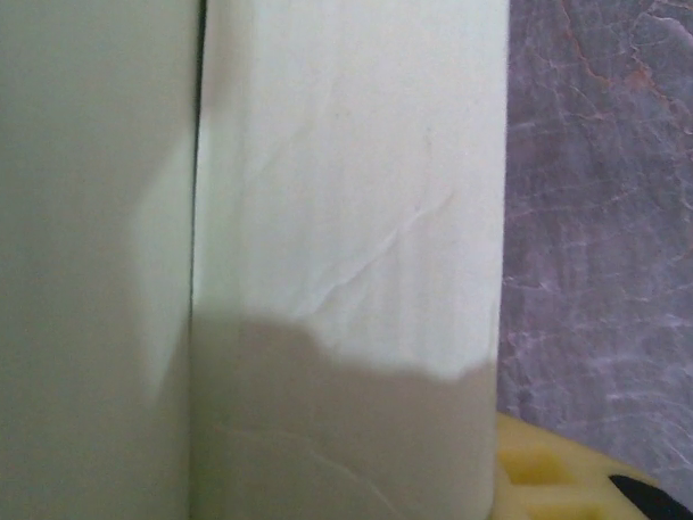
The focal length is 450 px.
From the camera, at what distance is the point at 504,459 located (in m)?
0.068

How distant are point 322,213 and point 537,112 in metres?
0.197

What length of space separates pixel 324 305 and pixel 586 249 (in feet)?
0.556

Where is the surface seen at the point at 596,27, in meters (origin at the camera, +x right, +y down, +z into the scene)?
(0.121, -0.112, 0.217)

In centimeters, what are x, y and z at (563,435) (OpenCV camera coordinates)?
(8.2, 6.6, 17.0)

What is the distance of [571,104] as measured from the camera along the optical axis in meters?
0.209

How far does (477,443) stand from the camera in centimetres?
5.4

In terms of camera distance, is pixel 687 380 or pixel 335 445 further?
pixel 687 380

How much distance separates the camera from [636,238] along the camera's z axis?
182 millimetres

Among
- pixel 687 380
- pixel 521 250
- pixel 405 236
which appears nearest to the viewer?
pixel 405 236

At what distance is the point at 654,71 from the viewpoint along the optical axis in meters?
0.201

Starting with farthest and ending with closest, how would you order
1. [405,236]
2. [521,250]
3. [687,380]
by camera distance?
[521,250]
[687,380]
[405,236]

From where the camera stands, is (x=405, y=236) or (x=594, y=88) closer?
(x=405, y=236)

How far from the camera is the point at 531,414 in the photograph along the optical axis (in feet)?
0.575

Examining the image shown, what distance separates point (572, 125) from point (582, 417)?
5.00 inches

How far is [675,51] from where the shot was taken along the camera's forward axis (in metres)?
0.201

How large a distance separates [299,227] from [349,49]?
0.022 m

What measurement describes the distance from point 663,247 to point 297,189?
0.181 m

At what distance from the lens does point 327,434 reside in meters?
0.053

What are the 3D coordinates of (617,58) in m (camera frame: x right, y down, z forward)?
(0.126, -0.094, 0.209)

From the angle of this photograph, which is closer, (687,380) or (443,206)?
(443,206)

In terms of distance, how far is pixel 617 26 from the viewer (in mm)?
214

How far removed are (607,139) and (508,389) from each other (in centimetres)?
11.8
